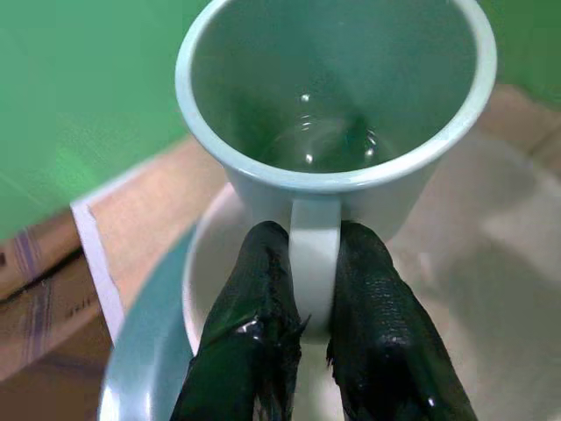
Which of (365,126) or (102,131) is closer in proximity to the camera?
(365,126)

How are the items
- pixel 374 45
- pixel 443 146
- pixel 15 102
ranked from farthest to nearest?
pixel 15 102 → pixel 374 45 → pixel 443 146

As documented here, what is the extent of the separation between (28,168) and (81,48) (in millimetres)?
113

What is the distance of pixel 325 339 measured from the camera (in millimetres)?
76

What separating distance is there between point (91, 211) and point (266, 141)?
0.24 m

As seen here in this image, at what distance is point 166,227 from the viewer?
280 mm

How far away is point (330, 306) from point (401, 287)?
0.053 feet

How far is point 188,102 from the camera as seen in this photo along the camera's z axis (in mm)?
90

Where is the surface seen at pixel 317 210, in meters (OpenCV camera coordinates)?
(0.008, 0.001, 0.079)

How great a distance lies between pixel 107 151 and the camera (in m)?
0.30

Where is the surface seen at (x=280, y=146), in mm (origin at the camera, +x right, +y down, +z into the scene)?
(0, -27, 155)

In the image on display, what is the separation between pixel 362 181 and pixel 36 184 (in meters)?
0.32

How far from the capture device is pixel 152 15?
9.83 inches

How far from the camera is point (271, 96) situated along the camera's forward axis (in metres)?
0.14

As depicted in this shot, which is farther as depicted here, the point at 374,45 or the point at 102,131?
the point at 102,131

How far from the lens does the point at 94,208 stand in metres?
0.32

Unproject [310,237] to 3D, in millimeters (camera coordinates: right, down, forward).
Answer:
(7, 7, 77)

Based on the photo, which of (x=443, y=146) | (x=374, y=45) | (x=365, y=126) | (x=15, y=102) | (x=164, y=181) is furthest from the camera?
(x=164, y=181)

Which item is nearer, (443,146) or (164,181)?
(443,146)

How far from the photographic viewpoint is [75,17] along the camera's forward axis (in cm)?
23.5

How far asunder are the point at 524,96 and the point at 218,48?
207mm

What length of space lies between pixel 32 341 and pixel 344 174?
0.59 metres

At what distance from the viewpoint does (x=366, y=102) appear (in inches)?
5.56
